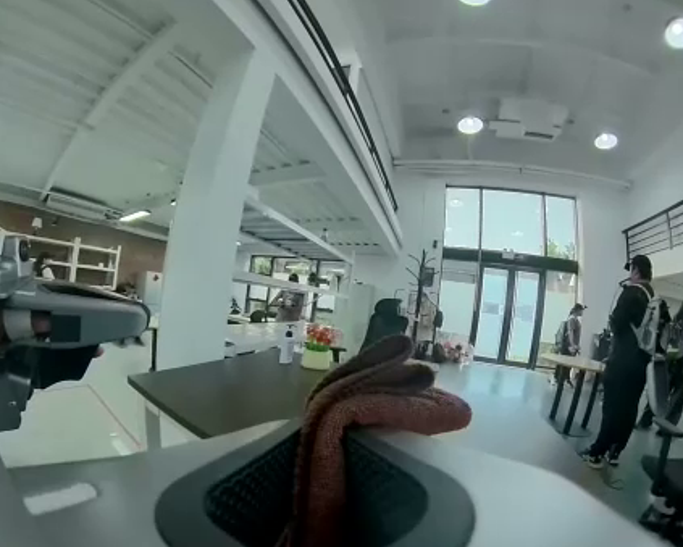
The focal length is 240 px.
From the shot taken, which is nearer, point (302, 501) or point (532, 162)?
point (302, 501)

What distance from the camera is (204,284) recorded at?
0.965 metres

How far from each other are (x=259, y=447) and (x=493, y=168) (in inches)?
260.89

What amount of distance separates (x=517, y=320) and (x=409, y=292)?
8.739ft

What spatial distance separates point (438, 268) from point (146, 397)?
5.728 meters

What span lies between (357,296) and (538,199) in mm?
4961

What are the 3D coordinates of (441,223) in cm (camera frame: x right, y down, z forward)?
(236.3, -121.1, 558.2)

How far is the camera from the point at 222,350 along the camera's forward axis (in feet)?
3.429

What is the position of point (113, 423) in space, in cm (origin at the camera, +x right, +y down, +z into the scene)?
(-218.8, 138.3, 150.4)

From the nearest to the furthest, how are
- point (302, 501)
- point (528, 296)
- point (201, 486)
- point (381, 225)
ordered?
1. point (201, 486)
2. point (302, 501)
3. point (381, 225)
4. point (528, 296)

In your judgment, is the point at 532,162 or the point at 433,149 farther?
the point at 433,149

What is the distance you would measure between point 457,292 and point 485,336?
1.218 meters

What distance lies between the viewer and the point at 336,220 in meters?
4.661

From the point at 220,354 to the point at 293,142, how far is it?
222.0 centimetres

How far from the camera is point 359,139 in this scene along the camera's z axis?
2419 millimetres

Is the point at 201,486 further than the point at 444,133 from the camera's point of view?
No

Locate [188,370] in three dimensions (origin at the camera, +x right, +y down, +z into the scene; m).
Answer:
(-0.495, 0.304, 0.659)

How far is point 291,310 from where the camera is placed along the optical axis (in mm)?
3141

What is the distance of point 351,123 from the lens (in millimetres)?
2177

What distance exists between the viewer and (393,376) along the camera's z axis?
0.098 meters

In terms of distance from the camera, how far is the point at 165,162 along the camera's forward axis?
2.656 meters

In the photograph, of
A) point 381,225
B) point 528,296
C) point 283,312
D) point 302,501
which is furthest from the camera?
point 528,296

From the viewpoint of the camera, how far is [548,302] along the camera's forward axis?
15.217ft
